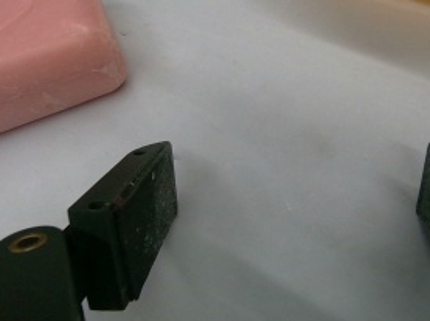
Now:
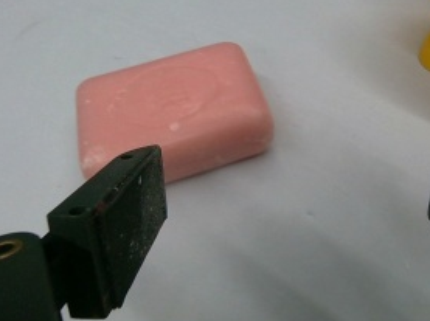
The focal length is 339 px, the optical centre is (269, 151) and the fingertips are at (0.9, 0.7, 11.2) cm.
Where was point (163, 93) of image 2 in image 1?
out of view
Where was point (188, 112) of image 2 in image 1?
out of view
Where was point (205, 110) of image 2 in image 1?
[10, 31]
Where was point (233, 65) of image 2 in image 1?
out of view
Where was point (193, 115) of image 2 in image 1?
out of view
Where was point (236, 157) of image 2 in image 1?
[79, 95]
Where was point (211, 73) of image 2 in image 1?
out of view
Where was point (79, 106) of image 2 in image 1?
out of view
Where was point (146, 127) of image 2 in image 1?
out of view
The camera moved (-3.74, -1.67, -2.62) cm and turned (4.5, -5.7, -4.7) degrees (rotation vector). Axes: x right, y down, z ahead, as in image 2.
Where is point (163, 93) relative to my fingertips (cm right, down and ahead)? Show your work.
Match in image 1: out of view, so can't triangulate
Depth by eye ≈ 13.9 cm
Right of the camera = (x − centre x) × depth ÷ focal length = (163 − 269) × 13.9 ÷ 339 = -4.3 cm
Down from the camera = (y − centre y) × depth ÷ focal length = (93 − 151) × 13.9 ÷ 339 = -2.4 cm
Offset = (right, down, depth) − fingertips = (-4.3, -2.4, 13.9) − (0.9, 0.7, 11.2) = (-5.2, -3.1, 2.7) cm
Between the fingers? no
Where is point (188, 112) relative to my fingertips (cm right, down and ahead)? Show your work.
Match in image 1: out of view, so can't triangulate
Depth by eye ≈ 13.3 cm
Right of the camera = (x − centre x) × depth ÷ focal length = (188 − 269) × 13.3 ÷ 339 = -3.2 cm
Down from the camera = (y − centre y) × depth ÷ focal length = (112 − 151) × 13.3 ÷ 339 = -1.5 cm
Offset = (right, down, depth) − fingertips = (-3.2, -1.5, 13.3) − (0.9, 0.7, 11.2) = (-4.1, -2.2, 2.1) cm
Between the fingers? no
